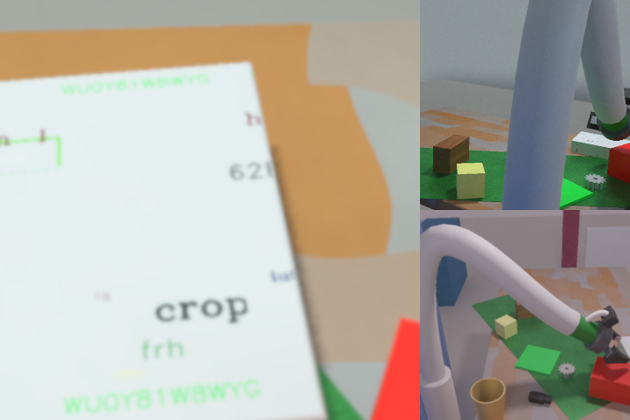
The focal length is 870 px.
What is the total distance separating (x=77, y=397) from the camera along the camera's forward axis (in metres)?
0.160

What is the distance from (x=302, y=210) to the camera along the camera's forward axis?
237 mm

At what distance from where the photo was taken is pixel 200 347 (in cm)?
16.7

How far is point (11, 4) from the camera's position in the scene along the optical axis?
4.860 feet

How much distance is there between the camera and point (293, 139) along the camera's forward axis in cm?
25.5
